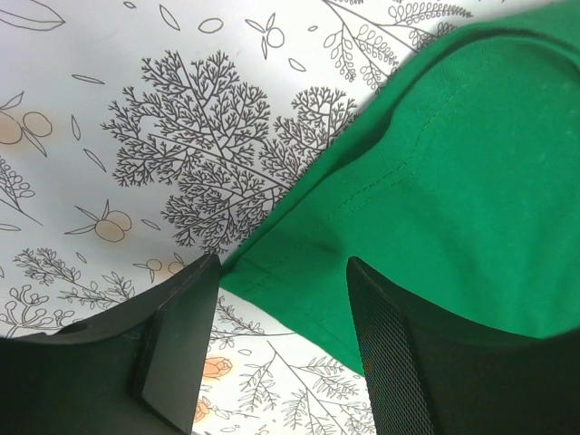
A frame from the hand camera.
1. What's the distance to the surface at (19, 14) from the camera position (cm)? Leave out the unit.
9.9
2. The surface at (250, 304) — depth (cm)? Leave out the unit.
16.6
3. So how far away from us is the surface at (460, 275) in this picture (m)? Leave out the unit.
0.177
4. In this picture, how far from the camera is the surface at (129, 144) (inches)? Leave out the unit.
4.8
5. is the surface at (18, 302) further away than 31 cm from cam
No
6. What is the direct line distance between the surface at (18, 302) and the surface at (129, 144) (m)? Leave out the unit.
0.088
